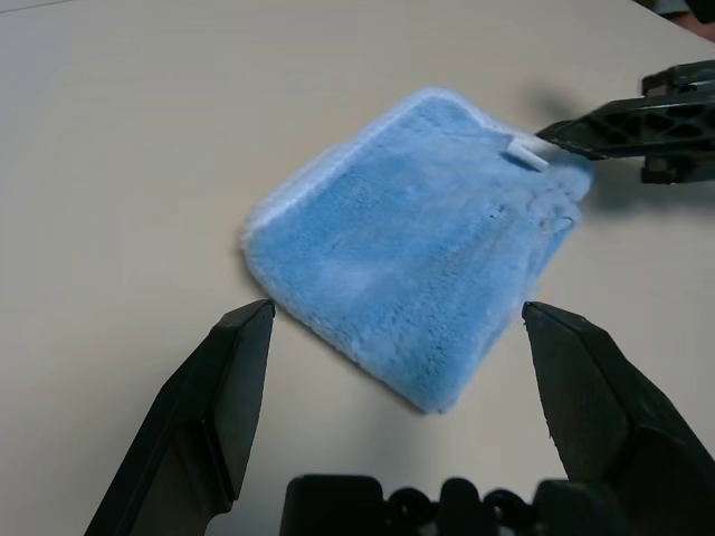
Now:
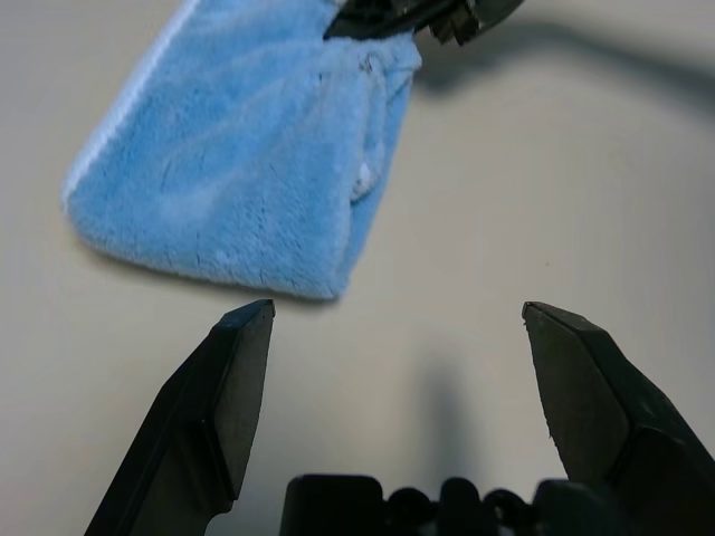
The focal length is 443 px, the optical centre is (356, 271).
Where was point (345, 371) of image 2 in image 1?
[443, 428]
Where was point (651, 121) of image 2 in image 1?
out of view
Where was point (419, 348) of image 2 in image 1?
[512, 434]
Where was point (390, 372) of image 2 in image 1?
[482, 445]
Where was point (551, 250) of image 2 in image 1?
hidden
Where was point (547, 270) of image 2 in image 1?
hidden
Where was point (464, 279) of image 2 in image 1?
hidden
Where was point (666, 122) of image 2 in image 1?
out of view
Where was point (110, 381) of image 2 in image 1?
hidden
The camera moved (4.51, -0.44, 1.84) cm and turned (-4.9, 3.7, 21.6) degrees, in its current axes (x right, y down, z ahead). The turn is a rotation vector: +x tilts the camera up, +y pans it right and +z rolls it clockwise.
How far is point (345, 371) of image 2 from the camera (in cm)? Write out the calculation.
Same point in image 1: (443, 428)
Lens distortion: small
Without the rotation = (443, 428) rotated by (4.9, -3.7, -21.6) degrees = (455, 350)
Shift in x = 455 - 345 = 110 px
Pixels from centre = 455 - 356 = 99 px
Depth = (focal length · move right - pixels from centre · move ahead) / shift = (443 · 4.51 - 99 · 1.84) / 110 = (1997.93 - 182.16) / 110 = 1815.77 / 110 = 16.5 cm
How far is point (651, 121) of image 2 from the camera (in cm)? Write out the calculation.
Same point in image 1: out of view, so can't triangulate
Depth by eye ≈ 25.5 cm
